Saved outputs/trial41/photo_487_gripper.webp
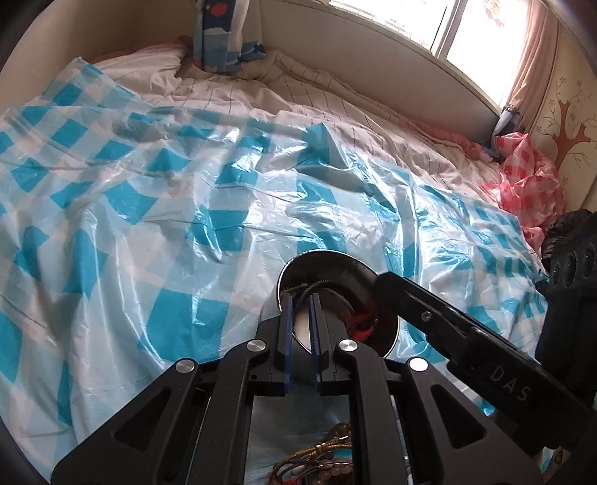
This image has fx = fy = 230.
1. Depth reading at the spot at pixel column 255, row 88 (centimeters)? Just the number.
62.6
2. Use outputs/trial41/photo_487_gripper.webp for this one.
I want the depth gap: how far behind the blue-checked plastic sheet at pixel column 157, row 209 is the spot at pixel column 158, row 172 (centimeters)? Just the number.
4.6
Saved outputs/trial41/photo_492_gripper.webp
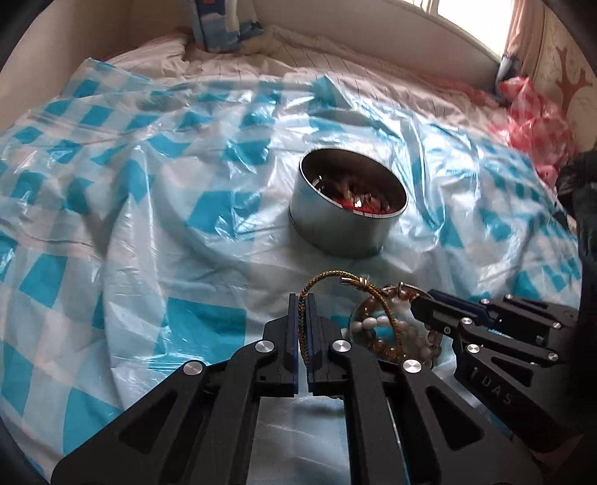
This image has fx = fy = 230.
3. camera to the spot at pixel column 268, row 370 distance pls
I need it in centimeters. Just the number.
6.8
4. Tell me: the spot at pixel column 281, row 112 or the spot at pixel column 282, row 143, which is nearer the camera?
spot at pixel column 282, row 143
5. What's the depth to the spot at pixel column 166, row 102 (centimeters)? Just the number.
32.7
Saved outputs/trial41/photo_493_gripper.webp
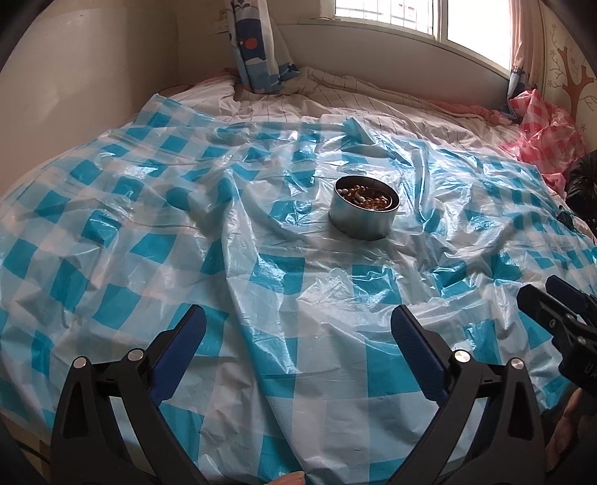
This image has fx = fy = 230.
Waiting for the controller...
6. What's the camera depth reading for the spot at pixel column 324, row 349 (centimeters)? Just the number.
17.1
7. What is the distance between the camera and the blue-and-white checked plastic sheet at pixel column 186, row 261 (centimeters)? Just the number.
26.7
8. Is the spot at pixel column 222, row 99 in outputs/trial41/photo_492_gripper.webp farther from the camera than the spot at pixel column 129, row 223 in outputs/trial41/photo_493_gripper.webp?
Yes.
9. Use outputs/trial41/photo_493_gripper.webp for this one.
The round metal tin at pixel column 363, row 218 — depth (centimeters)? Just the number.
28.4
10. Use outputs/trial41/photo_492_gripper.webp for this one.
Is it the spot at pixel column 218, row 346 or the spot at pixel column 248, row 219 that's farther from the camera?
spot at pixel column 248, row 219
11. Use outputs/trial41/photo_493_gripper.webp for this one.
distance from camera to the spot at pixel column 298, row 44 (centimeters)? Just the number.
78.4
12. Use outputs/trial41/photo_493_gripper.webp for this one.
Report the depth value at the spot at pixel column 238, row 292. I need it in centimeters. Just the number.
20.3
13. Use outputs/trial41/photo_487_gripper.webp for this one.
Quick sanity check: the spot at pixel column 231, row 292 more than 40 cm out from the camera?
No.
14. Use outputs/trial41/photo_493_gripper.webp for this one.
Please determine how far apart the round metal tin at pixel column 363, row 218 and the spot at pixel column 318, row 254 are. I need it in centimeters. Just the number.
7.5
